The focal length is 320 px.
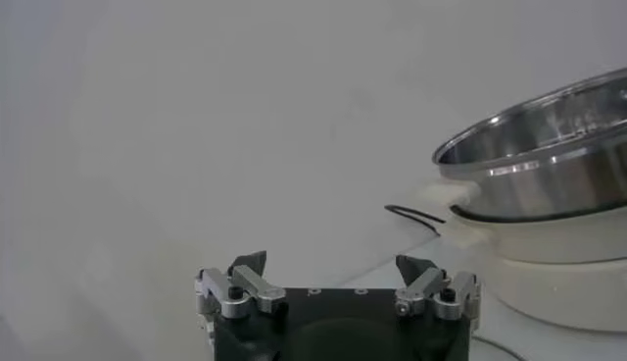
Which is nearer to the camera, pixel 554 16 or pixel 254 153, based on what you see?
pixel 254 153

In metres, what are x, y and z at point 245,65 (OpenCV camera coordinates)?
(-0.135, -0.225, 0.622)

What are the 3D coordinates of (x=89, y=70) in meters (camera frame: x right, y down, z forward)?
(-0.410, -0.203, 0.580)

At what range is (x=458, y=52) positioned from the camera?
26.81 inches

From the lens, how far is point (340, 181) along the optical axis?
66.9 cm

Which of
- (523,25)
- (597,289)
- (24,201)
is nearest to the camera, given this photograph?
(597,289)

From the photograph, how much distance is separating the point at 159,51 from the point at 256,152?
258mm

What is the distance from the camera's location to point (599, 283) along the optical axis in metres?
0.319

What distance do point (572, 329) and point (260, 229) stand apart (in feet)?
1.648

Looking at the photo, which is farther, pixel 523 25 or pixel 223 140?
pixel 523 25

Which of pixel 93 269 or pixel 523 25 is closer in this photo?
pixel 93 269

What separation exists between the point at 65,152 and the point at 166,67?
23.9cm

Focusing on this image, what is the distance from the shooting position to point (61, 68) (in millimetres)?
571

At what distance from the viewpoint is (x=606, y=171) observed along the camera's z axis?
0.280m

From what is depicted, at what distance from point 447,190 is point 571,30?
621 mm

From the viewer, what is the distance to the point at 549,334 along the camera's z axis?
0.372 metres

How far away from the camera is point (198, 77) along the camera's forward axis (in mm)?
611

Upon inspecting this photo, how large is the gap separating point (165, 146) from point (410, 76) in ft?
1.681

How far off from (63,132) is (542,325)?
80.1 cm

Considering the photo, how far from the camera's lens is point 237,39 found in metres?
0.617

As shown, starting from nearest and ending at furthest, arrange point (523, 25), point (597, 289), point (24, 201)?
1. point (597, 289)
2. point (24, 201)
3. point (523, 25)

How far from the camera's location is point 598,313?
331 millimetres

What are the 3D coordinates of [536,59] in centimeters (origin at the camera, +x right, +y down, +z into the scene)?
(49.2, -27.2, 71.0)
